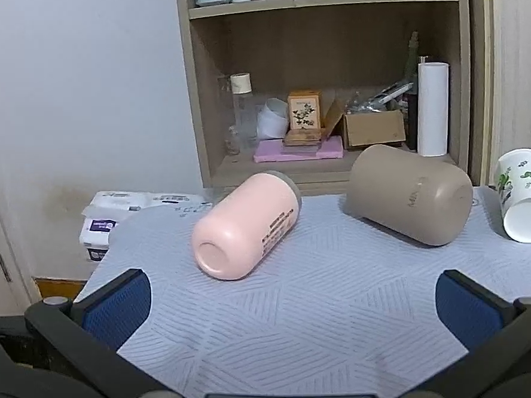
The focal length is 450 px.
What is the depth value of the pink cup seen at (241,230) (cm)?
35.3

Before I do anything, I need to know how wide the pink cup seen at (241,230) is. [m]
0.058

